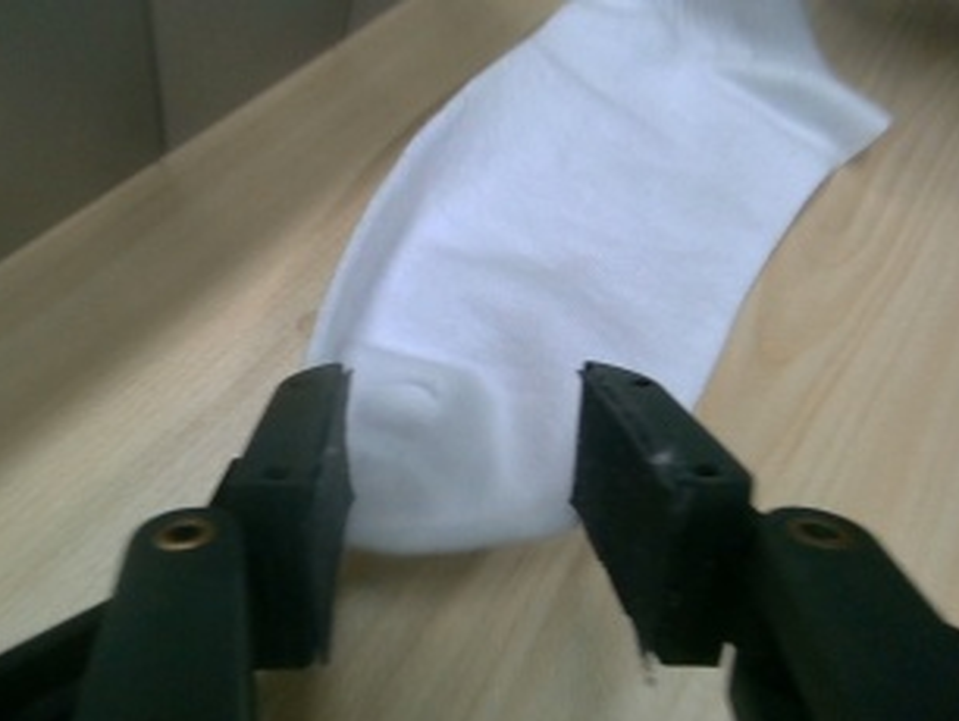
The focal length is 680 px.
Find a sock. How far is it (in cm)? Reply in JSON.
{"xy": [581, 236], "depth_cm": 15.4}
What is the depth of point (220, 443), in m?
0.120
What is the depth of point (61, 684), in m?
0.063
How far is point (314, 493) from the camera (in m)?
0.071
